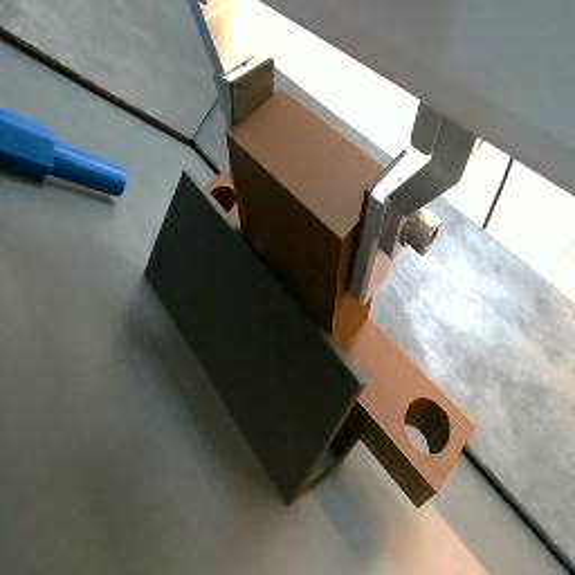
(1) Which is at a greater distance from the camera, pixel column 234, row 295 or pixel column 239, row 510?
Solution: Pixel column 234, row 295.
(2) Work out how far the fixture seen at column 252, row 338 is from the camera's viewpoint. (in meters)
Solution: 0.151 meters.
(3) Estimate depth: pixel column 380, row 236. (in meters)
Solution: 0.109 meters.
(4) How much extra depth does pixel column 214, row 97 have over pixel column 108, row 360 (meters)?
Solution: 0.417 meters.
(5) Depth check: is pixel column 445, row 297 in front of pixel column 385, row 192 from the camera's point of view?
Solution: No.
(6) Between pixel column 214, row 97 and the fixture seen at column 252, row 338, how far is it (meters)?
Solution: 0.475 meters.
